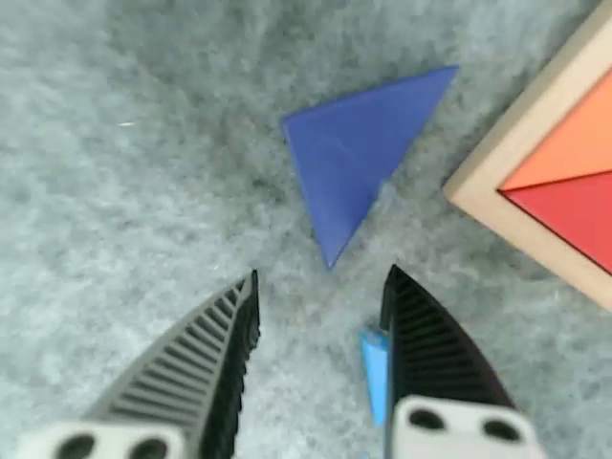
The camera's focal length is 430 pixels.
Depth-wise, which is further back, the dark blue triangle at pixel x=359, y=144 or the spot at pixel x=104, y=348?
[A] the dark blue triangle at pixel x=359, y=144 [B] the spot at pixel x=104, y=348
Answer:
B
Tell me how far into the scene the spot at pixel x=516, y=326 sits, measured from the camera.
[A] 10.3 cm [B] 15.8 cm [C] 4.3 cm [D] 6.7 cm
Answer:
B
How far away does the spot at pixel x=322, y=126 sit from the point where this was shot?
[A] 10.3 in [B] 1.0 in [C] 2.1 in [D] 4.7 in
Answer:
D
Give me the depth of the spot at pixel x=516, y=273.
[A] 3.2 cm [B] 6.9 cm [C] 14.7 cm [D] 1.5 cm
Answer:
C
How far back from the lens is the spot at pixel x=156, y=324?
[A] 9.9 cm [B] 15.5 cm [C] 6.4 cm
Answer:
B
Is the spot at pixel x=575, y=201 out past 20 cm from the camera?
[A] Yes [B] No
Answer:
B
